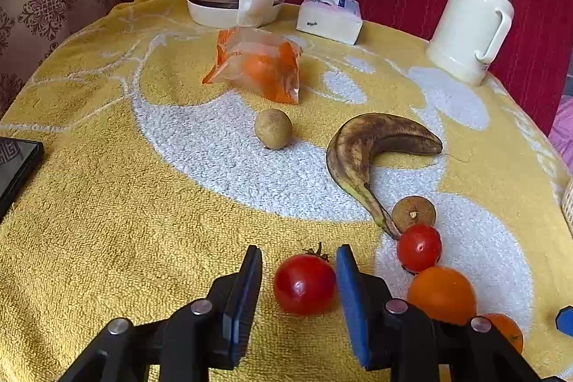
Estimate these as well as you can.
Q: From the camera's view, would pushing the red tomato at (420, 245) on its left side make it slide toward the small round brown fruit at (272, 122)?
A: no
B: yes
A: A: no
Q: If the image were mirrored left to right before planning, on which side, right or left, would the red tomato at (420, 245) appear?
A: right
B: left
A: B: left
